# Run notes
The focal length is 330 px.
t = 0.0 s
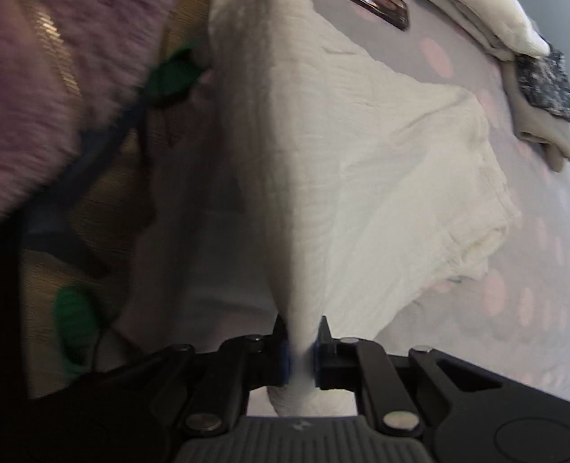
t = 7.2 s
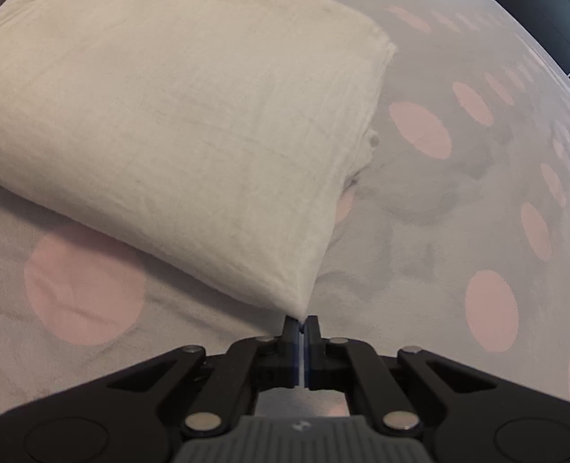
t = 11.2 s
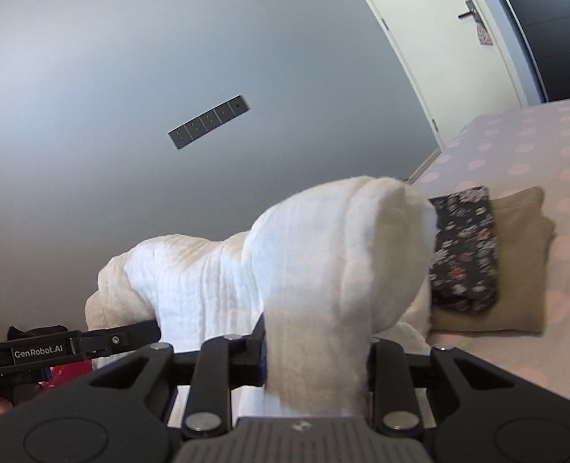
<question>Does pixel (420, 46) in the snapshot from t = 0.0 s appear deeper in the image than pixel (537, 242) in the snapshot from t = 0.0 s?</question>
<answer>nope</answer>
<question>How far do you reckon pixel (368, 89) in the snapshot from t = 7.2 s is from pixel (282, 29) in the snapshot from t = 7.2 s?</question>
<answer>7.4 cm</answer>
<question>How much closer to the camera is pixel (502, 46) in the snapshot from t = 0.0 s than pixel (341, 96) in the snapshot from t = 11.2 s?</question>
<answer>143.1 cm</answer>
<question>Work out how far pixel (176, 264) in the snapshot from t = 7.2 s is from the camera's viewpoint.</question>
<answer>15.0 cm</answer>
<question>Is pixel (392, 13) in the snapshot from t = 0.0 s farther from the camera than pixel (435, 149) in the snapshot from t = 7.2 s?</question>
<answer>yep</answer>
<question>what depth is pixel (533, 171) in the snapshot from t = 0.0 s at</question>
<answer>61.8 cm</answer>
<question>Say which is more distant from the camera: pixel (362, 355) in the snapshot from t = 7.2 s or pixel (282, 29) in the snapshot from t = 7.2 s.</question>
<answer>pixel (282, 29) in the snapshot from t = 7.2 s</answer>
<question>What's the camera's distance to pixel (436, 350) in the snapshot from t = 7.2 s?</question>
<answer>21.4 cm</answer>
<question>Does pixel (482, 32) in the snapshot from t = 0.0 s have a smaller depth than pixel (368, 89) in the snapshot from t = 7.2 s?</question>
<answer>nope</answer>
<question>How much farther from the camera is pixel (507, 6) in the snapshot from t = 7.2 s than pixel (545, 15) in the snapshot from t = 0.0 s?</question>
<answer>36.6 cm</answer>
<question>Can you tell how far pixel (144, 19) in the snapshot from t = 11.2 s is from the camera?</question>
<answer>135.8 cm</answer>
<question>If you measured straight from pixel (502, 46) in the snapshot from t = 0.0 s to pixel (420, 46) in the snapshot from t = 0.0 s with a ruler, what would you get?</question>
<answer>22.6 cm</answer>
